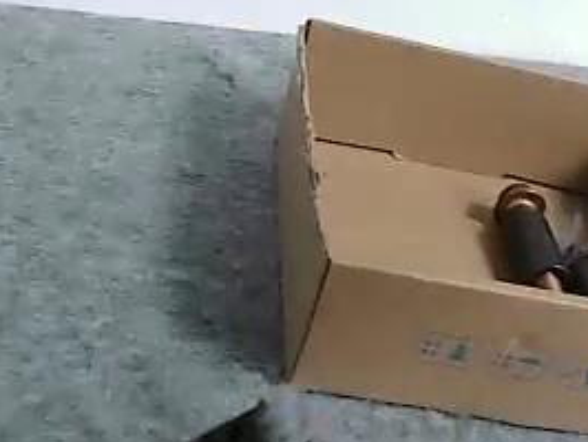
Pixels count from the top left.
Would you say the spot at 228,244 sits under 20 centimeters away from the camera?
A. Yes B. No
B

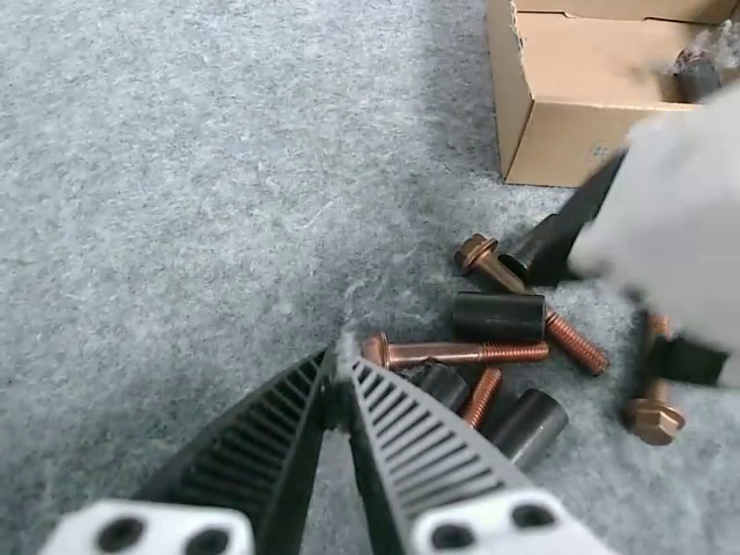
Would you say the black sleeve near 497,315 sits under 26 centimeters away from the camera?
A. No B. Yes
B

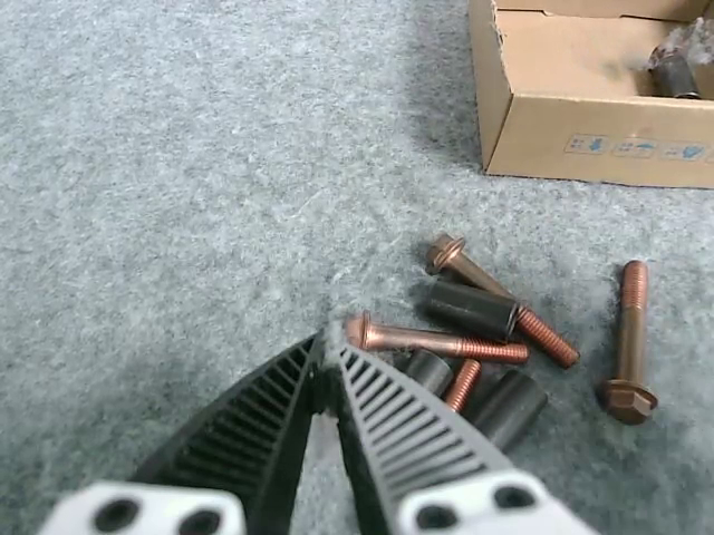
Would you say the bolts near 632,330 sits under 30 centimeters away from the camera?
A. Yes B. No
A

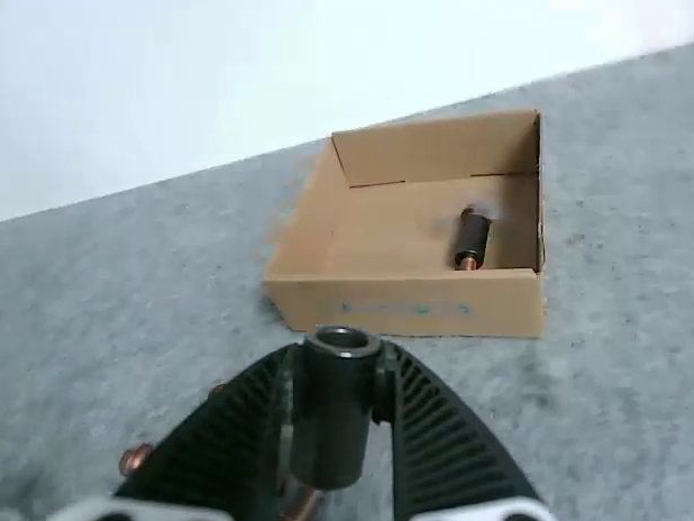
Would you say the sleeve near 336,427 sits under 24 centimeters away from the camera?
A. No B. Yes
B

